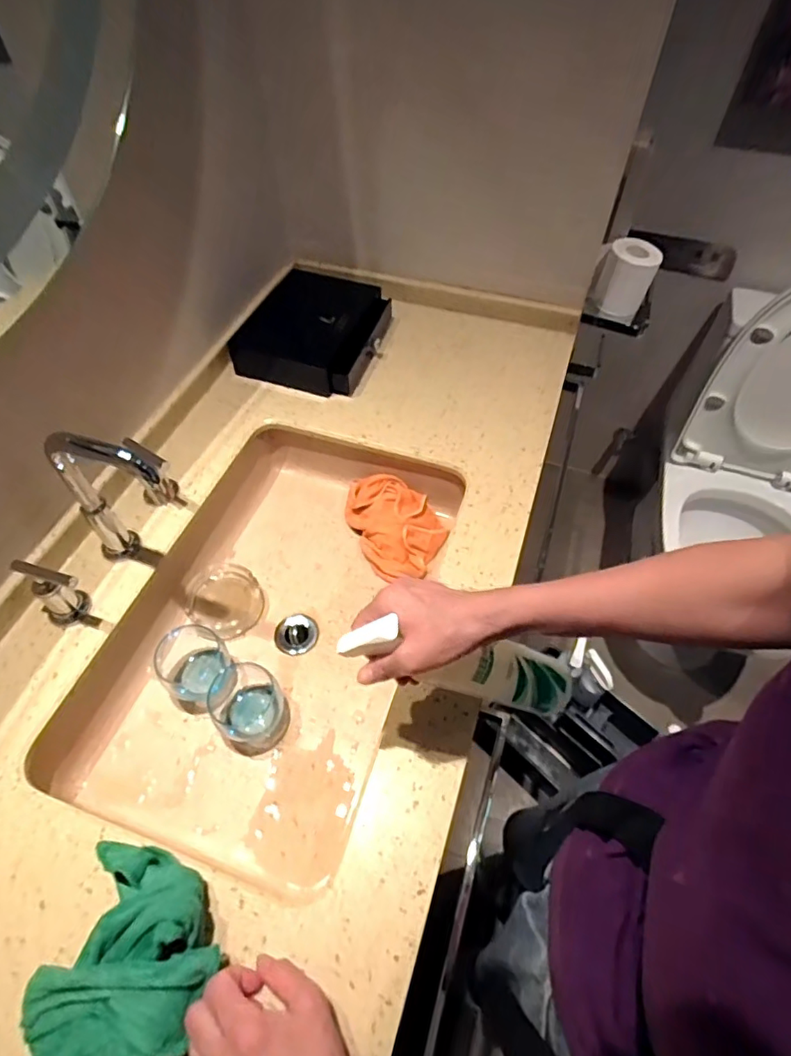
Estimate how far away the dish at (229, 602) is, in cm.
80.3
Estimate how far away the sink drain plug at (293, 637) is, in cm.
79.2
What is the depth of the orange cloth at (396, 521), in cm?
87.6
